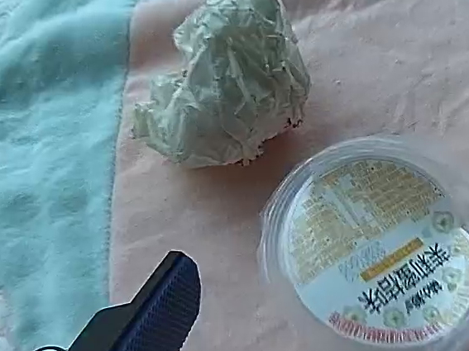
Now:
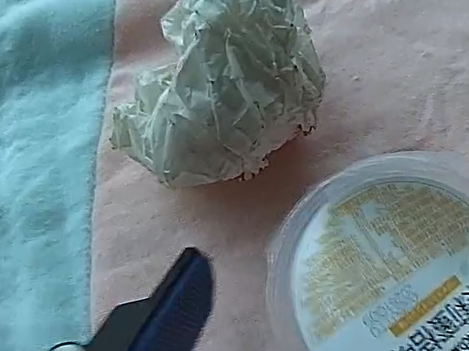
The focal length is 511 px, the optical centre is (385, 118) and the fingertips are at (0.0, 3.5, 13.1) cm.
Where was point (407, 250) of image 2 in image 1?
[377, 215]
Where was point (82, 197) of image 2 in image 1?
[102, 184]
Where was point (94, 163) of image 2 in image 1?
[114, 155]
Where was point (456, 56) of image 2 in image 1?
[425, 62]
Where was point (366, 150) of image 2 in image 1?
[345, 139]
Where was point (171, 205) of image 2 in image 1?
[180, 188]
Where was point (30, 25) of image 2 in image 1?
[54, 39]
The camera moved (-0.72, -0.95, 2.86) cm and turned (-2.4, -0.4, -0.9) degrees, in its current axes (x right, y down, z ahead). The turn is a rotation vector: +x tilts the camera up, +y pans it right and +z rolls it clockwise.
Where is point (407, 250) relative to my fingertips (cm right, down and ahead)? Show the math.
In image 1: (377, 215)
Lens distortion: small
With the camera's turn undone = (377, 215) rotated by (2.4, 0.4, 0.9) degrees = (379, 193)
Shift in y = 193 - 250 = -57 px
Pixels from centre = 193 - 118 = 75 px
Depth = (focal length * move down - pixels from centre * move ahead) / shift = (511 * (-0.95) - 75 * 2.86) / (-57) = (-485.45 - 214.5) / (-57) = -699.95 / (-57) = 12.3 cm
Right of the camera = (x - centre x) * depth / focal length = (407 - 385) * 12.3 / 511 = 0.5 cm
Down from the camera = (y - centre y) * depth / focal length = (250 - 118) * 12.3 / 511 = 3.2 cm
From the fingertips = (right, down, depth) - fingertips = (0.5, 3.2, 12.3) - (0.0, 3.5, 13.1) = (0.5, -0.3, -0.8) cm
Would the fingertips close on that exact spot? yes
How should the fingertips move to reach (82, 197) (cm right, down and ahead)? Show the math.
In image 1: (102, 184)
Lens distortion: too large to triangulate
Depth ~ 13.9 cm
Right of the camera ~ -9.5 cm
Down from the camera ~ 2.5 cm
From the fingertips = (right, down, depth) - fingertips = (-9.5, 2.5, 13.9) - (0.0, 3.5, 13.1) = (-9.5, -1.0, 0.8) cm
Would the fingertips close on that exact spot? no
